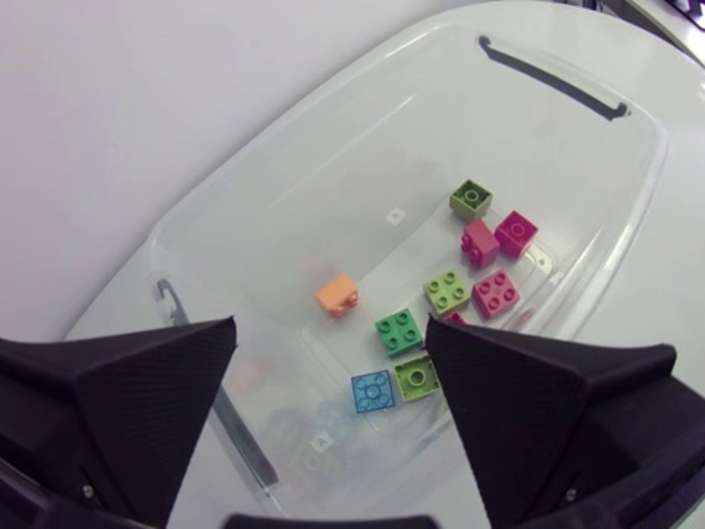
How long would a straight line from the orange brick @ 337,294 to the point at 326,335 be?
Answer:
Approximately 4.9 cm.
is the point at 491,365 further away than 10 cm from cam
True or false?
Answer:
False.
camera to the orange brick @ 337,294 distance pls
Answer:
Approximately 28.1 cm.
